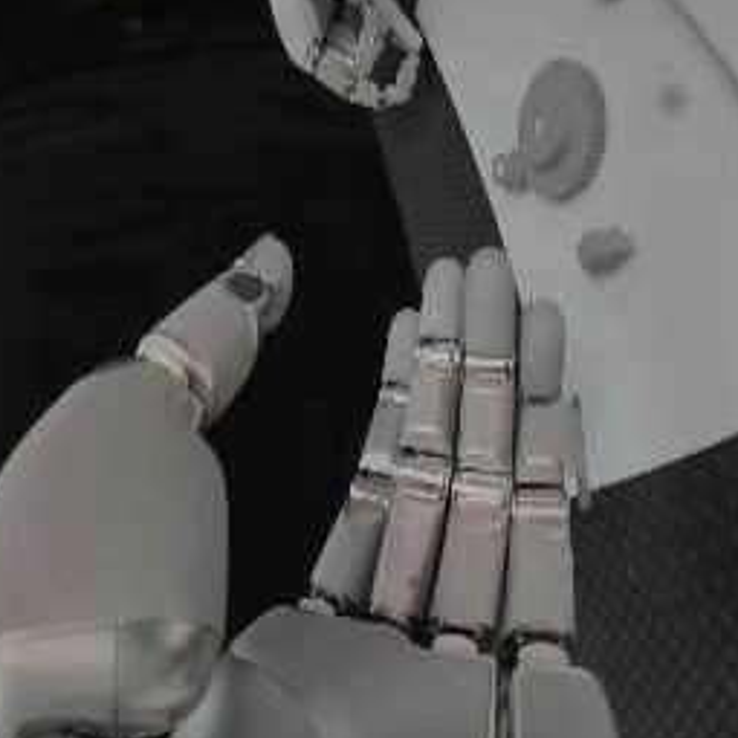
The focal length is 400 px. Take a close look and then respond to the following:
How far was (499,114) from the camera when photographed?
247 millimetres

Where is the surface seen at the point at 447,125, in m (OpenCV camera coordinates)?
(0.073, -0.167, 0.319)

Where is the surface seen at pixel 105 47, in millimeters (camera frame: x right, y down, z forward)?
(-985, -1059, 1132)

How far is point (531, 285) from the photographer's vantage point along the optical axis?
236 mm

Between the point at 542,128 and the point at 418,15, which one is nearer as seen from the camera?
the point at 542,128

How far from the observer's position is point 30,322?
0.667 metres

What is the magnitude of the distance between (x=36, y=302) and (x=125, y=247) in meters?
0.246

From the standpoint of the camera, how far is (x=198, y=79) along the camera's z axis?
1.131 m

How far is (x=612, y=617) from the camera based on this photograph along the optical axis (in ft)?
0.571

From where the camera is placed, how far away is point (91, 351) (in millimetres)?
668

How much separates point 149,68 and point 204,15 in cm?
30.3

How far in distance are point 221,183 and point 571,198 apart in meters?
0.926

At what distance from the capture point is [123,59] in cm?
115.2

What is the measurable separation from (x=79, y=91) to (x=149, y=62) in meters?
0.281

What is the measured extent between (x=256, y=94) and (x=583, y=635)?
1.333 metres

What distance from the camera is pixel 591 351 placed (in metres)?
0.193

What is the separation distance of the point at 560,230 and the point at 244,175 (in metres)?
0.918

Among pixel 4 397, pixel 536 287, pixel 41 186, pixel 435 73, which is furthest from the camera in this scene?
pixel 41 186

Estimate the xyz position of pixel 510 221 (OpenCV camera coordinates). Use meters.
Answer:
(0.095, -0.077, 0.249)

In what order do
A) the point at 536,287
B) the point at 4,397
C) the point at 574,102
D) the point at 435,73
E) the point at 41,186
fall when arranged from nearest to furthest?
the point at 574,102 → the point at 536,287 → the point at 435,73 → the point at 4,397 → the point at 41,186

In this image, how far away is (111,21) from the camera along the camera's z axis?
3.595 ft

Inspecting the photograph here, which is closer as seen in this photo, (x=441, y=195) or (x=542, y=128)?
(x=542, y=128)

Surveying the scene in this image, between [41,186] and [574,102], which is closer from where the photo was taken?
[574,102]
